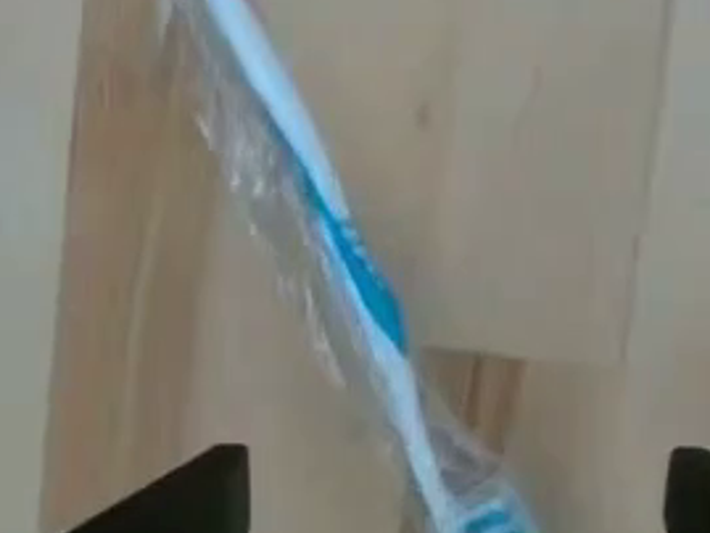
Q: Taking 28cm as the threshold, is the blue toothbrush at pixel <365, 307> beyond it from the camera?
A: no
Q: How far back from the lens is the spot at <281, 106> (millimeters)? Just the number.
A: 194
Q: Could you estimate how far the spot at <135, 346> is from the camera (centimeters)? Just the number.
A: 20.4
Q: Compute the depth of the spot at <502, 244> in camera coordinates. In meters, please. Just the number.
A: 0.185
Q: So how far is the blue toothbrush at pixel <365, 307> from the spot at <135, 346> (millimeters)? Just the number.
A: 57
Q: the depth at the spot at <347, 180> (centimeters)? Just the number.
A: 19.3
